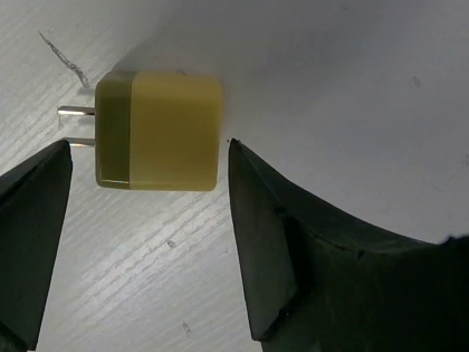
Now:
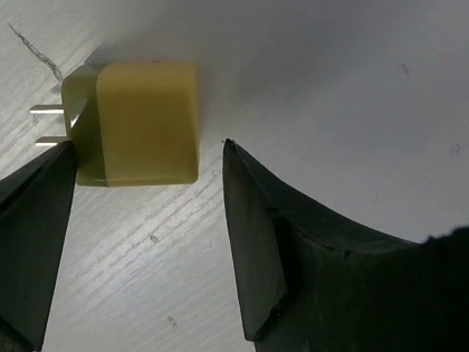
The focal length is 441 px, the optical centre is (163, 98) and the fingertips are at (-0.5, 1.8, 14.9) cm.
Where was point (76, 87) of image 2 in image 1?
[109, 94]
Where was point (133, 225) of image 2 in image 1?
[151, 229]
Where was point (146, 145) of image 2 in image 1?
[171, 150]
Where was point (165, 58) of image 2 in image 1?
[188, 69]
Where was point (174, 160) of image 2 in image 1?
[195, 166]
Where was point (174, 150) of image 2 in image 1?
[196, 157]
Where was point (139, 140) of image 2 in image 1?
[164, 145]
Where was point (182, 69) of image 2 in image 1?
[209, 82]
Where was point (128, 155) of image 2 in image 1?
[152, 160]
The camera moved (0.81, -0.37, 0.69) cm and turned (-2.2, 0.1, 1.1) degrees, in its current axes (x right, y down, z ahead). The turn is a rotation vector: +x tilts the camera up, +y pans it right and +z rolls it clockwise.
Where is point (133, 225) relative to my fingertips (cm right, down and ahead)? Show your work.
In image 1: (151, 229)
Lens distortion: small
With the camera's turn undone = (151, 229) rotated by (2.2, -0.1, -1.1) degrees = (153, 211)
Shift in x = 153 - 133 = 20 px
Pixels from centre = 153 - 163 = -10 px
Depth = (focal length * move right - pixels from centre * move ahead) / shift = (441 * 0.81 - (-10) * 0.69) / 20 = (357.21 - (-6.9)) / 20 = 364.11 / 20 = 18.2 cm
Right of the camera = (x - centre x) * depth / focal length = (133 - 163) * 18.2 / 441 = -1.2 cm
Down from the camera = (y - centre y) * depth / focal length = (225 - 98) * 18.2 / 441 = 5.2 cm
Offset = (right, down, depth) - fingertips = (-1.2, 5.2, 18.2) - (-0.5, 1.8, 14.9) = (-0.7, 3.4, 3.3) cm
Would closing now pinch that exact spot? no
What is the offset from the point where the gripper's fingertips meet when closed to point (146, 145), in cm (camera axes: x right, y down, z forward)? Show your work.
In image 1: (171, 150)
Lens distortion: small
With the camera's turn undone = (171, 150) rotated by (2.2, -0.1, -1.1) degrees = (171, 133)
Shift in x = 171 - 146 = 25 px
Pixels from centre = 171 - 163 = 8 px
Depth = (focal length * move right - pixels from centre * move ahead) / shift = (441 * 0.81 - 8 * 0.69) / 25 = (357.21 - 5.52) / 25 = 351.69 / 25 = 14.1 cm
Right of the camera = (x - centre x) * depth / focal length = (146 - 163) * 14.1 / 441 = -0.5 cm
Down from the camera = (y - centre y) * depth / focal length = (145 - 98) * 14.1 / 441 = 1.5 cm
Offset = (right, down, depth) - fingertips = (-0.5, 1.5, 14.1) - (-0.5, 1.8, 14.9) = (0.0, -0.3, -0.8) cm
Would closing now pinch that exact spot? yes
